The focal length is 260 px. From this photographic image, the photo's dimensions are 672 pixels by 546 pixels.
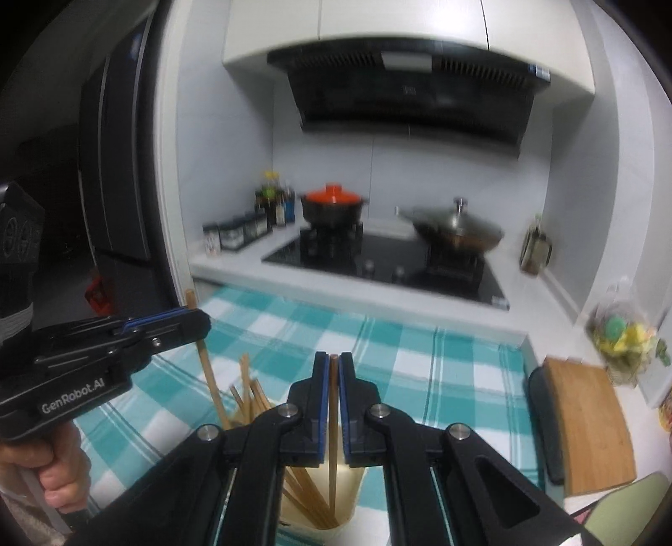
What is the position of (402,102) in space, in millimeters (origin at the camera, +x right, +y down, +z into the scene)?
(246, -655, 700)

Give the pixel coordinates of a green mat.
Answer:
(629, 508)

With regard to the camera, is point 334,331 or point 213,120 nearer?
point 334,331

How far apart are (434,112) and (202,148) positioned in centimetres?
80.8

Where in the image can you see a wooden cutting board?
[587, 420]

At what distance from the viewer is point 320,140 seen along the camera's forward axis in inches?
39.50

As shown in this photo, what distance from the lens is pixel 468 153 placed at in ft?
2.692

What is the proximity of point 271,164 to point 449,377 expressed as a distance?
1.137 metres

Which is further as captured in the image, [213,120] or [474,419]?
[213,120]

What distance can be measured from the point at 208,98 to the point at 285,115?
0.442 meters

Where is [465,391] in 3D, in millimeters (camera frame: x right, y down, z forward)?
(261, 197, 430)

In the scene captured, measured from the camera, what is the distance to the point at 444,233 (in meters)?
0.648

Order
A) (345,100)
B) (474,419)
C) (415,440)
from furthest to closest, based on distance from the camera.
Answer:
(345,100), (474,419), (415,440)

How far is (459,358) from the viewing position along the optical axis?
509 millimetres

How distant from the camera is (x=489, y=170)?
81.8cm

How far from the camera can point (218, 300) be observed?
2.248ft

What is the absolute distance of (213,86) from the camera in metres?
0.616

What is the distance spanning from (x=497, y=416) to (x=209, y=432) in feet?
1.637

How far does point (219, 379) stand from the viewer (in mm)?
447
